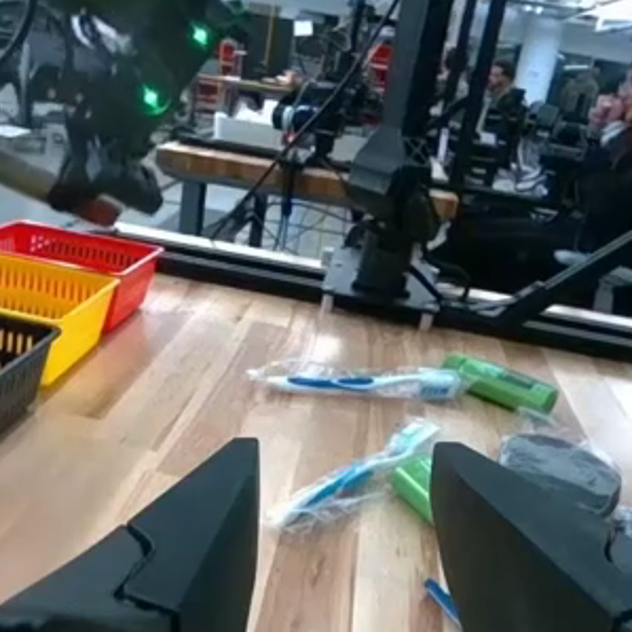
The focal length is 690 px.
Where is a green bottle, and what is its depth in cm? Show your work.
Pixel: (502, 385)
Edge pixels: (442, 364), (554, 405)
Size in pixels = sqrt((554 - 442)^2 + (405 - 364)^2) = 119 px
Real size ≈ 9.9 cm
Depth = focal length * real size / size in pixels = 690 * 9.9 / 119 = 57.4 cm
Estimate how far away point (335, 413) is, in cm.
52.1
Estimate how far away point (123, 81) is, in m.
0.476
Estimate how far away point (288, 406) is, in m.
0.518
